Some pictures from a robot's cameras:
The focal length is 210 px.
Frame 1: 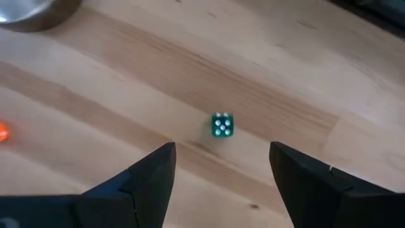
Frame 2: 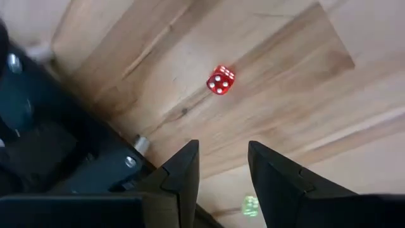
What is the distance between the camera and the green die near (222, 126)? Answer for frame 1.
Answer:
Somewhere near 14.4 cm.
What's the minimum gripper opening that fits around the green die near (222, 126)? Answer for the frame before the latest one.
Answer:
Roughly 1.6 cm.
